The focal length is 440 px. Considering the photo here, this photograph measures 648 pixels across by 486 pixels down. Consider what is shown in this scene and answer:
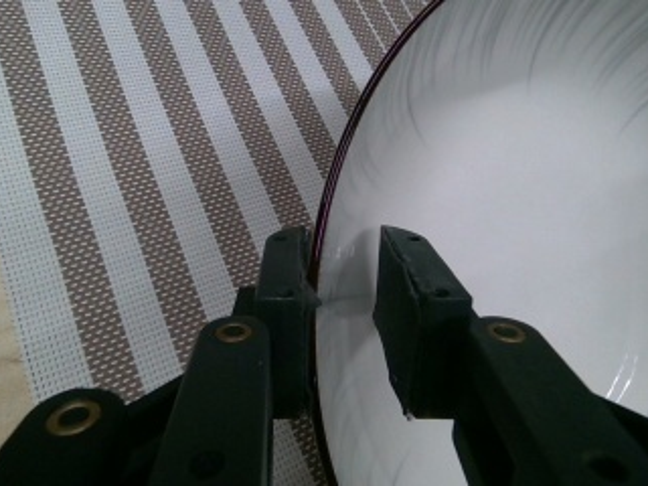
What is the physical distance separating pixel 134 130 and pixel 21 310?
0.067m

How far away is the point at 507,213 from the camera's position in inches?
5.71

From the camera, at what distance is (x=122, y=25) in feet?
0.524

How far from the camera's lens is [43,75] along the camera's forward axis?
14.3 centimetres

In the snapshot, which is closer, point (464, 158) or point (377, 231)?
point (377, 231)

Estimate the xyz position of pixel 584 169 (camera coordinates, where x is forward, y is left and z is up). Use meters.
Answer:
(0.158, -0.092, 0.026)

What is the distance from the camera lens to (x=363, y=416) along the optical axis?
0.316ft

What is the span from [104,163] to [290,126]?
6.7cm

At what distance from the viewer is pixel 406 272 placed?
3.31 inches

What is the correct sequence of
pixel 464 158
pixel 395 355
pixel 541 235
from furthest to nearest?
pixel 541 235
pixel 464 158
pixel 395 355

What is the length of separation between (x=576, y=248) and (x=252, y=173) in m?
0.119

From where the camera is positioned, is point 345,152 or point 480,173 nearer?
point 345,152

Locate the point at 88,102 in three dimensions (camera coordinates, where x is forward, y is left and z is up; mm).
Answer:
(144, 80, 47)

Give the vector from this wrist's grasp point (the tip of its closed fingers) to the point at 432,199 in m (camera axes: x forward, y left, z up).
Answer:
(0.012, -0.026, 0.020)

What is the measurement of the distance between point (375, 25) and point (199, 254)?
138 mm

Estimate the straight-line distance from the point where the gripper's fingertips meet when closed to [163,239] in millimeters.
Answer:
61

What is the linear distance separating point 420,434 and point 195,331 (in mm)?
69

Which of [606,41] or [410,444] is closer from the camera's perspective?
[410,444]

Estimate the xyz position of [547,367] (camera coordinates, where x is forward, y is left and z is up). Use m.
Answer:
(0.064, -0.032, -0.018)

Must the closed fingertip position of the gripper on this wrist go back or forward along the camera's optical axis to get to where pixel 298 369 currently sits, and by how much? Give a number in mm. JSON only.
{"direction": "back", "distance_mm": 36}

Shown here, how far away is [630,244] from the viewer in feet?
0.547

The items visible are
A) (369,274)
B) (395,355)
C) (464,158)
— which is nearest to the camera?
(395,355)

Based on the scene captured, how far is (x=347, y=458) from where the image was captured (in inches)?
3.55

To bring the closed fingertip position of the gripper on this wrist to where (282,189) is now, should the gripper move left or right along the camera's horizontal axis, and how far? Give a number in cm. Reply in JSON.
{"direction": "left", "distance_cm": 2.0}

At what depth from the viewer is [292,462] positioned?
4.95 inches

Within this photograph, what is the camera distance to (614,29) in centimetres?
13.0

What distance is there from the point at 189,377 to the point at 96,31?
14.9 cm
